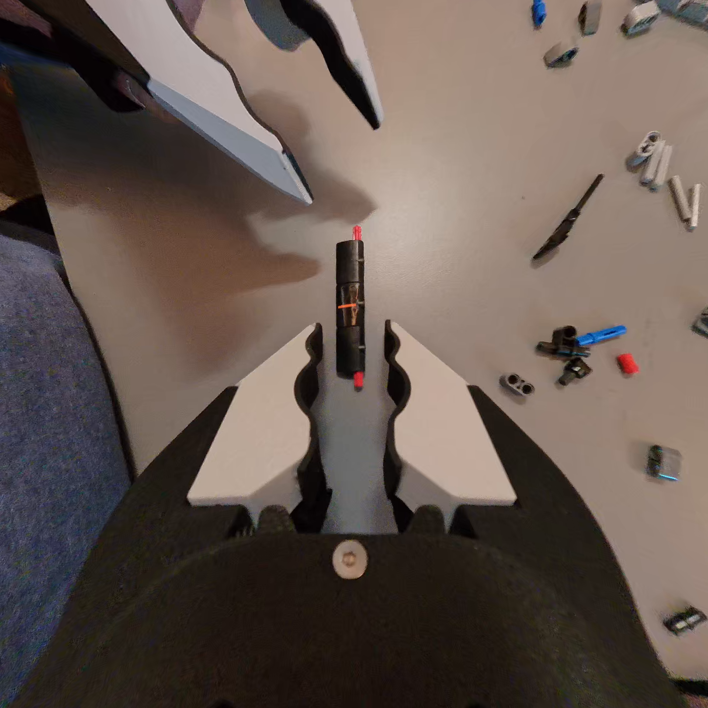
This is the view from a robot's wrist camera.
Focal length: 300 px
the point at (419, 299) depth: 16.4 cm
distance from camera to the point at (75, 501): 12.5 cm
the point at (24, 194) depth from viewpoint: 49.0 cm
